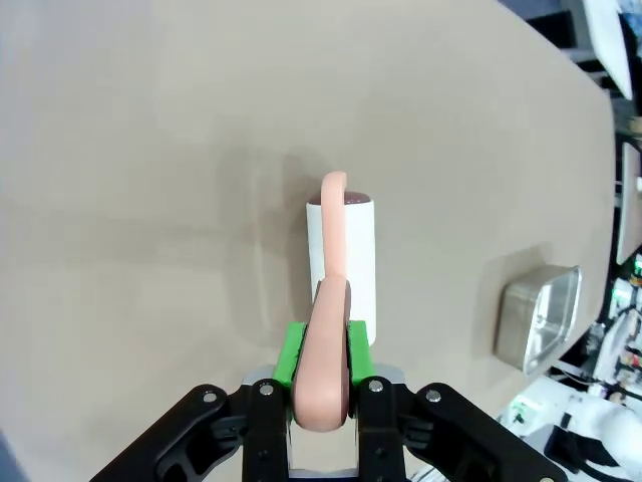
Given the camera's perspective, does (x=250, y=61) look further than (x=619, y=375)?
No

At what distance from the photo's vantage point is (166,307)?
0.21 m

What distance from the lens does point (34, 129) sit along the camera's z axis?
14.7 centimetres

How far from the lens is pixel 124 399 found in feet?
0.65

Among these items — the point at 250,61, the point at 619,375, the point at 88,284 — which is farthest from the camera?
the point at 619,375

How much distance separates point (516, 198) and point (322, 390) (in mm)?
399

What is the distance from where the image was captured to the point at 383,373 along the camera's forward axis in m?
0.12

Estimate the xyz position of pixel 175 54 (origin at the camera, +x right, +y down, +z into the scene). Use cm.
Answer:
(-8.5, -11.3, 18.2)

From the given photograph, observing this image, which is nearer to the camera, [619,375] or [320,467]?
[320,467]

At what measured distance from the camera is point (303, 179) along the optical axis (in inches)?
9.59

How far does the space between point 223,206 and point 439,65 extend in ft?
0.78

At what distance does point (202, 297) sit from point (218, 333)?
0.092 feet

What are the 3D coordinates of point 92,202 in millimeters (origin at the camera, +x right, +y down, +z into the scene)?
(-126, -24, 174)

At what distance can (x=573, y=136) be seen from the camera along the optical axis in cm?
51.0

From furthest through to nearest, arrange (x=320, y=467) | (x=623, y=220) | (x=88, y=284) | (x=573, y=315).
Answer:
1. (x=623, y=220)
2. (x=573, y=315)
3. (x=320, y=467)
4. (x=88, y=284)

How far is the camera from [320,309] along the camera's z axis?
0.15m

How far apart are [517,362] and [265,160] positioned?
0.39 metres

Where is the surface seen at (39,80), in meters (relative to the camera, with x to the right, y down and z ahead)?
(-0.154, -0.091, 0.142)

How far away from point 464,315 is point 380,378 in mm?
304

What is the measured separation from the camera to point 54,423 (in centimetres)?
17.3

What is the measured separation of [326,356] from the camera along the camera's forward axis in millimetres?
124

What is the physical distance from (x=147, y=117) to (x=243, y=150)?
0.205ft

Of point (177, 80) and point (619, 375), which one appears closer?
point (177, 80)
